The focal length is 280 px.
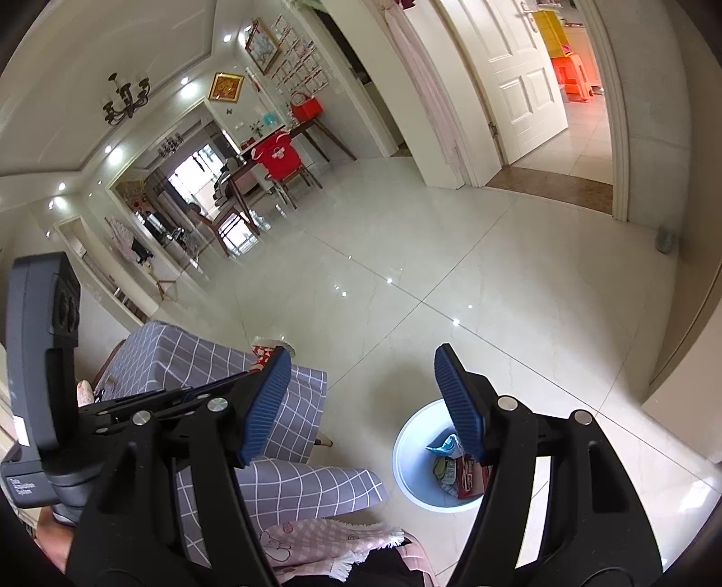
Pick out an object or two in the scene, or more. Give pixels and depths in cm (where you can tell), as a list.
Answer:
- pink cloth (325,542)
- bin (408,456): 51.8 cm

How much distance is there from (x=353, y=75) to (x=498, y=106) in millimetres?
1501

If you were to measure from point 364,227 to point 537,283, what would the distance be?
1.142 meters

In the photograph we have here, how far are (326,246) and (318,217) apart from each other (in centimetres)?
56.5

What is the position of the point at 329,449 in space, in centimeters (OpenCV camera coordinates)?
(-11.6, 58.0, 81.6)

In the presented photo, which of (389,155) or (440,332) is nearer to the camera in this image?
(440,332)

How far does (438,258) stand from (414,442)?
850 millimetres

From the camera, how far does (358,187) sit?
92.32 inches

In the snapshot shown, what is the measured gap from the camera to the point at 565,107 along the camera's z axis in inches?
67.07

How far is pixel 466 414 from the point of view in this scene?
0.073 meters

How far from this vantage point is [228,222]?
3205mm

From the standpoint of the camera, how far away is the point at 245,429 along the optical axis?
0.064m

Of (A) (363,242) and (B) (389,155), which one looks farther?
(B) (389,155)

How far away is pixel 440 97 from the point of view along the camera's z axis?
3.716 feet

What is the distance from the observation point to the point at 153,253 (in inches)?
137.63

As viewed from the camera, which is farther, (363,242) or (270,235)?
(270,235)

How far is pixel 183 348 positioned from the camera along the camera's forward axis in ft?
1.182

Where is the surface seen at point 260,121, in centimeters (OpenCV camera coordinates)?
(-165.3, -253.5, 373.9)
